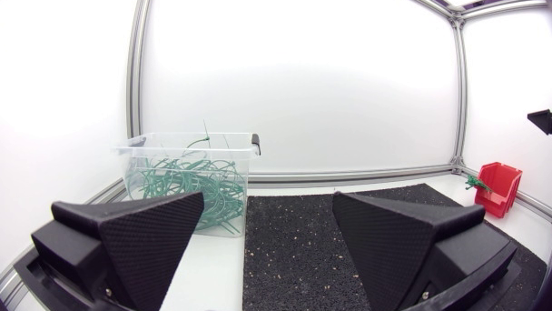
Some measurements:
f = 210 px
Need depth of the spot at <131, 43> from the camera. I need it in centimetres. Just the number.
44.8
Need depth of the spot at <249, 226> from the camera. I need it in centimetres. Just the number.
38.5
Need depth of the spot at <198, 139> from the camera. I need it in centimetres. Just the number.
46.0
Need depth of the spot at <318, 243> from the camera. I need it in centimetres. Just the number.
33.9
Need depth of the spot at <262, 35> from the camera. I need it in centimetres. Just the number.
53.9
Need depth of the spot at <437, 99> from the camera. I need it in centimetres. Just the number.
66.4
